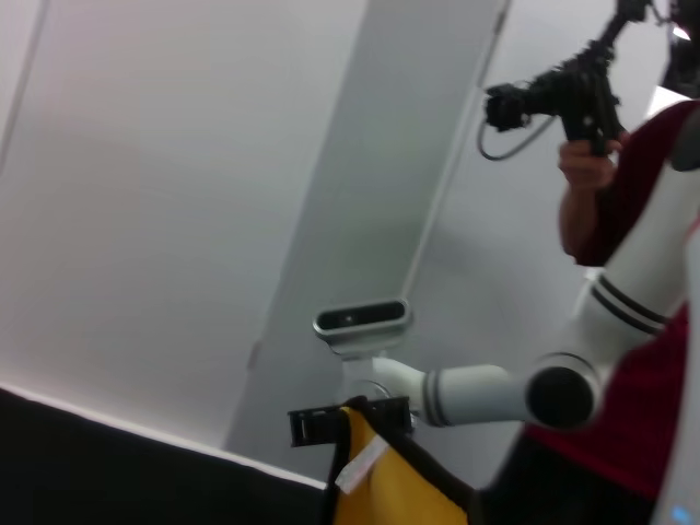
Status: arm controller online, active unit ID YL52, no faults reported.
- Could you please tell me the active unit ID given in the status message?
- YL52
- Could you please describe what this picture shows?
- A white robot arm with a sensor mounted near its gripper holds a piece of yellow material with dark edging, while a person in a dark red top holds a black camera beside pale walls.
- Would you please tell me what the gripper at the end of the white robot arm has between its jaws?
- Yellow material with dark edging
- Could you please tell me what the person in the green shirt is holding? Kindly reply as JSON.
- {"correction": "The shirt is dark red, not green.", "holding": "a black camera"}
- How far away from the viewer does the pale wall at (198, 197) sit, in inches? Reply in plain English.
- It's about 35.5 in away.
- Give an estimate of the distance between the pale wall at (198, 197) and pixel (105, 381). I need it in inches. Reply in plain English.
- Straight line: 10.9 in.
